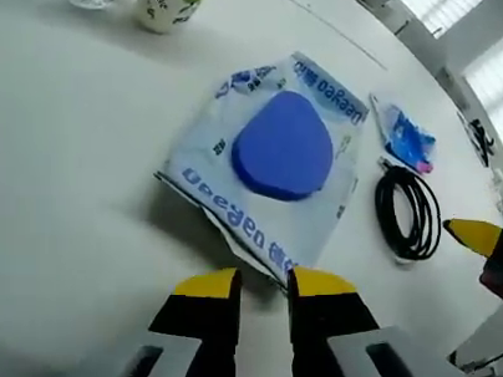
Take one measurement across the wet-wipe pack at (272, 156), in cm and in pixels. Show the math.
Real span ≈ 12.7 cm
Edge pixels: (205, 106), (344, 210)
Span in pixels = √((344 - 205)² + (210 - 106)²) = 174 px
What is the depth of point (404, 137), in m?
0.363
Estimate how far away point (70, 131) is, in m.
0.120
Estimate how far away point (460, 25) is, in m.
2.354
